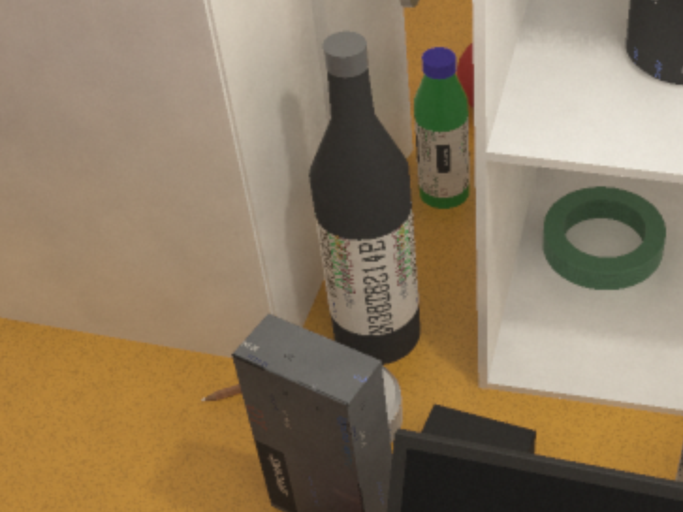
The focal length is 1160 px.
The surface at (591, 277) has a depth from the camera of 101.3 centimetres.
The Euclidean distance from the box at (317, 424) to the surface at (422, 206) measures 40.1 centimetres.
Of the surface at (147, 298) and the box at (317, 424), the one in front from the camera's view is the box at (317, 424).
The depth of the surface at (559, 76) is 83.5 centimetres.
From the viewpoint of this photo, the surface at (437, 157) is 108.0 centimetres away.
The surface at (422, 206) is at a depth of 113.1 centimetres.
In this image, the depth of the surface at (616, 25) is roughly 87.4 centimetres.
